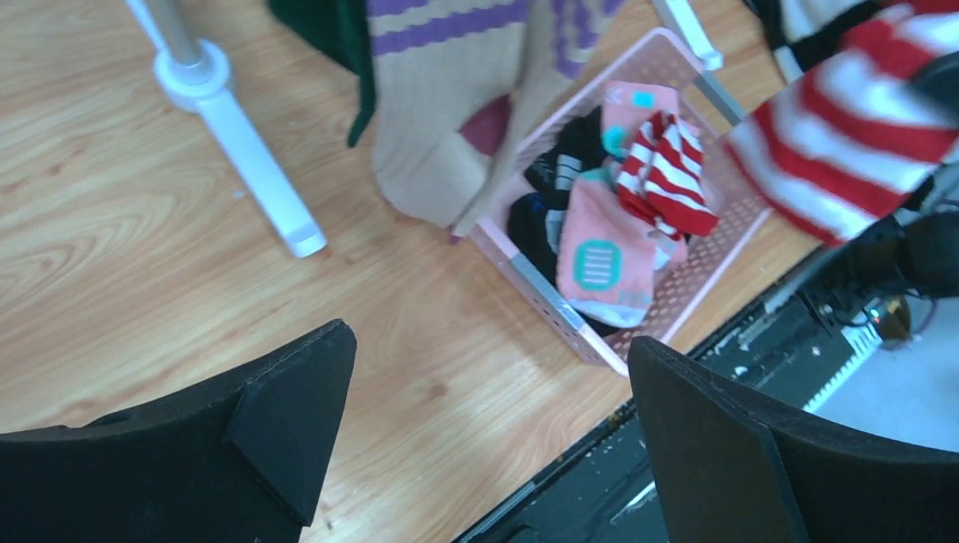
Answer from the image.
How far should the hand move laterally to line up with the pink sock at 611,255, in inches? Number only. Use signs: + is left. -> -4.4
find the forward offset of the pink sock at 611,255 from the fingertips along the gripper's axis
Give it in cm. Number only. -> 23.0
